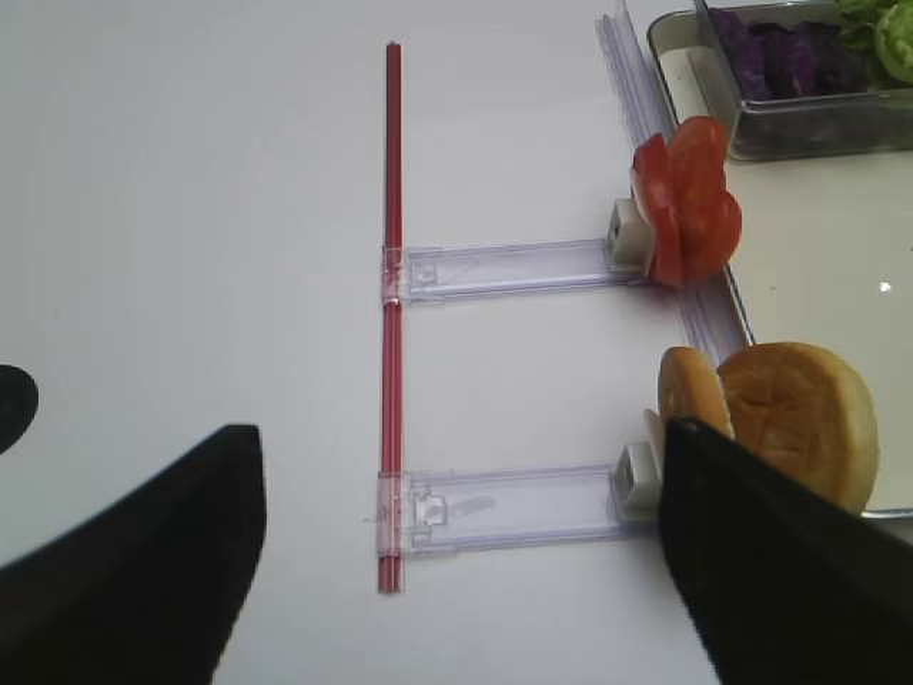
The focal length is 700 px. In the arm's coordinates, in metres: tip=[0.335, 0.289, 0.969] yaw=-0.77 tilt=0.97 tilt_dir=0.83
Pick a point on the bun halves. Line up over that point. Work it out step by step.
Bun halves: pixel (792, 414)
Going straight down, the gripper lands at: (478, 659)
Error right in the picture ~ 0.131 m
Error up in the picture ~ 0.079 m
Picture right, in the arm's axes = (cos(yaw), sin(yaw)) = (cos(-0.77), sin(-0.77)) = (0.718, -0.696)
Picture up, in the arm's axes = (-sin(yaw), cos(yaw)) = (0.696, 0.718)
Move = error right * picture right + error up * picture up = 0.131 * (0.718, -0.696) + 0.079 * (0.696, 0.718) = (0.149, -0.034) m
New position = tip + move = (0.335, 0.289) + (0.149, -0.034) = (0.484, 0.255) m
Length of the move = sqrt(0.149**2 + (-0.034)**2) = 0.153 m
Already lined up (within 0.02 m)? 0.153 >= 0.02, so no
